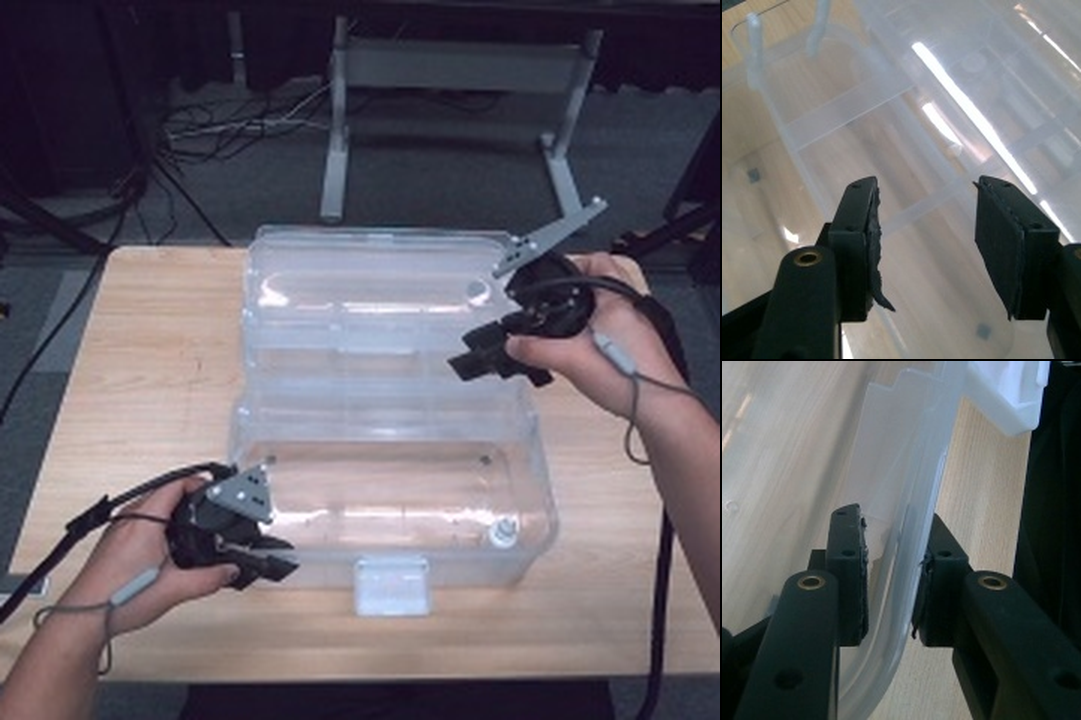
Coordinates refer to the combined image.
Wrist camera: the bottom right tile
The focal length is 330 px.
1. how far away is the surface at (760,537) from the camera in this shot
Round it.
Approx. 16 centimetres
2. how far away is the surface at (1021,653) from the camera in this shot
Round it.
Approx. 5 centimetres
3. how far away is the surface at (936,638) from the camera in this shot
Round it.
Approx. 8 centimetres
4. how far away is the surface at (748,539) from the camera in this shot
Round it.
Approx. 16 centimetres
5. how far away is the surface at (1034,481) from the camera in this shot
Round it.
Approx. 28 centimetres
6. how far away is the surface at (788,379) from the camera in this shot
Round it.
Approx. 19 centimetres
